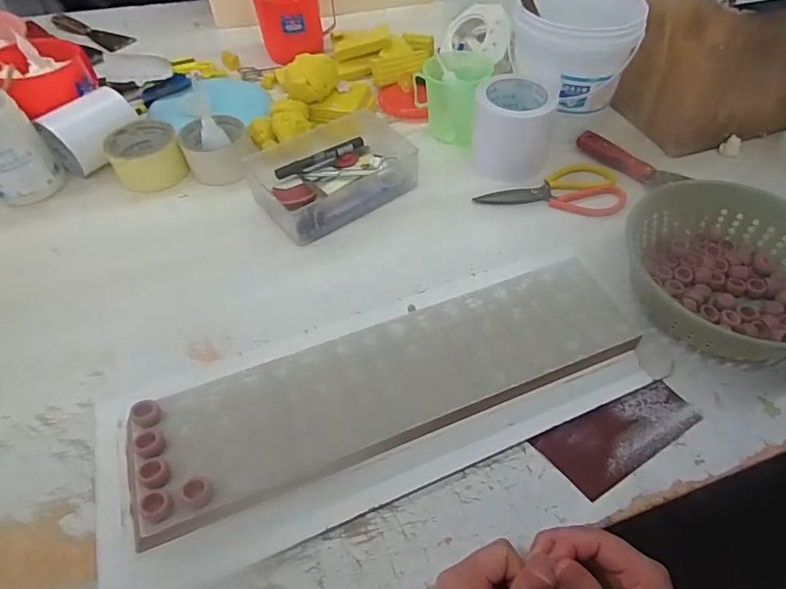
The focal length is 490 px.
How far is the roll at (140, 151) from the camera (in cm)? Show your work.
Opposite edges: (131, 122), (160, 191)
True size ≈ 10.2 cm
Size in pixels = √((160 - 131)² + (191 - 122)²) = 75 px
Distance = focal length × true size / size in pixels = 490 × 10.2 / 75 = 66.6 cm
